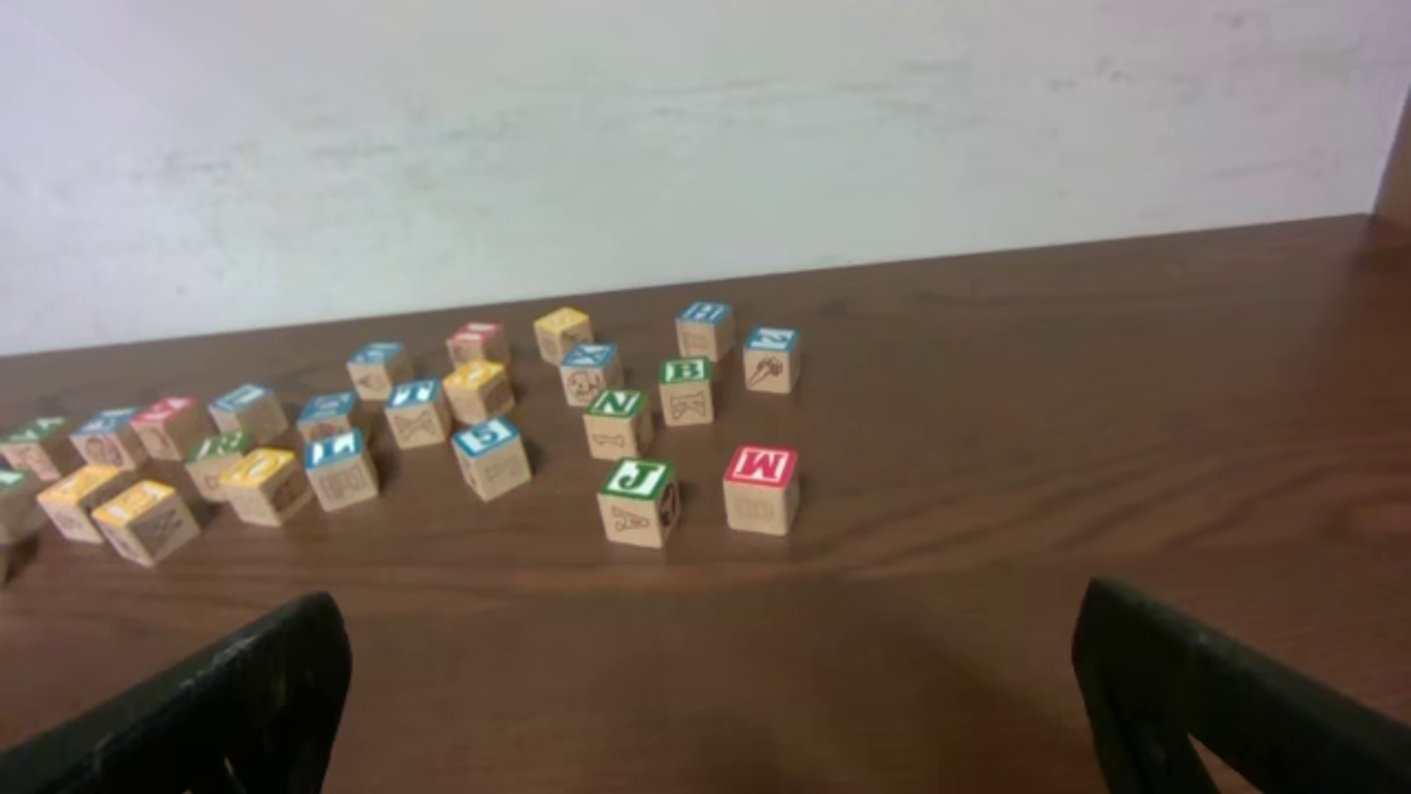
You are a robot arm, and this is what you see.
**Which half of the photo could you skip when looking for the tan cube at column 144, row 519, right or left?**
Right

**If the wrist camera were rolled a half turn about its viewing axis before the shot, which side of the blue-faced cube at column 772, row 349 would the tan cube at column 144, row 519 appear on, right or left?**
Right

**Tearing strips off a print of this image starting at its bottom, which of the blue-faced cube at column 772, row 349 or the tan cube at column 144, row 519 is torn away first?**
The tan cube

